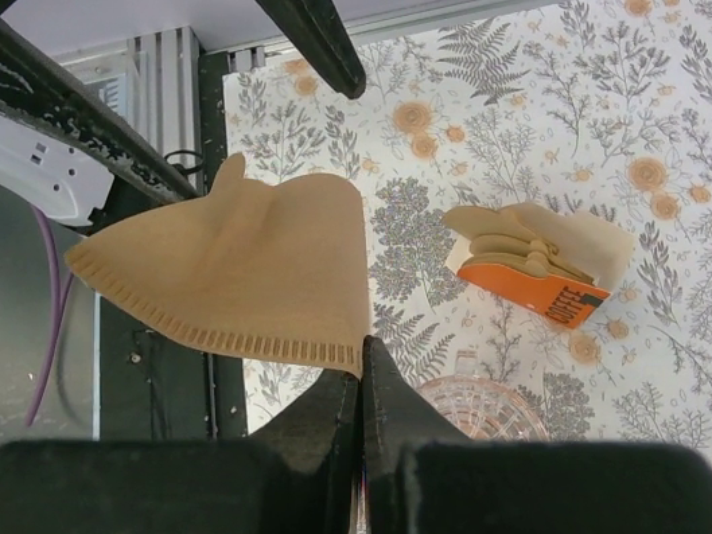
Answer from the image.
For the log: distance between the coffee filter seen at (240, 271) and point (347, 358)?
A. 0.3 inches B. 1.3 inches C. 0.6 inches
B
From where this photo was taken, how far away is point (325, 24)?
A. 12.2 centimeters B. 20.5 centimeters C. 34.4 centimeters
A
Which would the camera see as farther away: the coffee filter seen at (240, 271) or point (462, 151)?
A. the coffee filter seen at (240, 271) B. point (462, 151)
B
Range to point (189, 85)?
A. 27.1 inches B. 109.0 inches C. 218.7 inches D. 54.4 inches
A
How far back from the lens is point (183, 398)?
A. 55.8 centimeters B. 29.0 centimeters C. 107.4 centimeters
A
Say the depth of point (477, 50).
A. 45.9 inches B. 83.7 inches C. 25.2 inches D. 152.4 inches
C
